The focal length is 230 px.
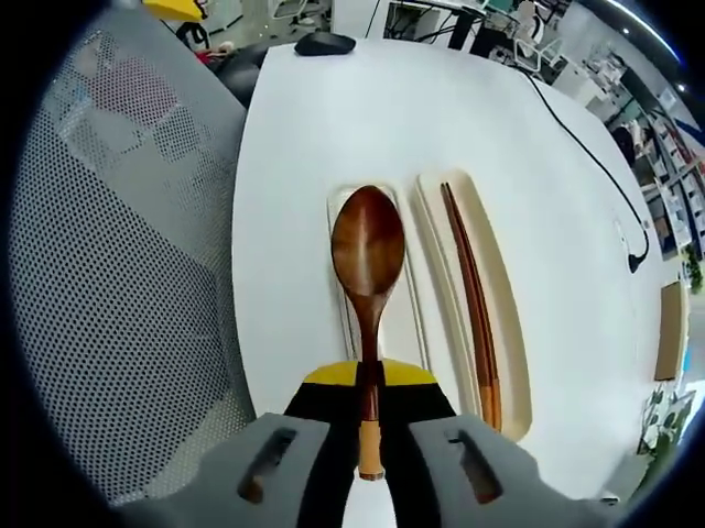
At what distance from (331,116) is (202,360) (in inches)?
10.36

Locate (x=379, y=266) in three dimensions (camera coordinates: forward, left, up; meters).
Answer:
(0.124, -0.009, -0.004)

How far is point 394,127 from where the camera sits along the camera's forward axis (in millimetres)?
217

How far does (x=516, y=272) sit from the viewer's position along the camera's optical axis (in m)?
0.179

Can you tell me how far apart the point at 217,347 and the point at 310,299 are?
0.097 metres

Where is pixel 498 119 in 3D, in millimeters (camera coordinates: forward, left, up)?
(250, -196, 202)

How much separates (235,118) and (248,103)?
0.040 meters

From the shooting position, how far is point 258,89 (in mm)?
230

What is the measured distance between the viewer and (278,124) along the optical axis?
208mm

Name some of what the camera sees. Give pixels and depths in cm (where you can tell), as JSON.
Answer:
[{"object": "black cable", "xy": [597, 161]}, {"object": "wooden spoon", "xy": [368, 259], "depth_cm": 12.4}, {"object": "black computer mouse", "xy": [325, 43]}, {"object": "grey mesh chair", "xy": [121, 275]}]

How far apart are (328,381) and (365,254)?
6.7 cm

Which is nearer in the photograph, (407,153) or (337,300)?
(337,300)

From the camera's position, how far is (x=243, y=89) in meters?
0.235

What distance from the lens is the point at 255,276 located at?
0.525 ft

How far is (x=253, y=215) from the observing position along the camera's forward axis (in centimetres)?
17.5

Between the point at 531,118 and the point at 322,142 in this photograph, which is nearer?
the point at 322,142

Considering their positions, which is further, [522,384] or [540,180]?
[540,180]

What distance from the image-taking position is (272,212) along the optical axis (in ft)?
0.580
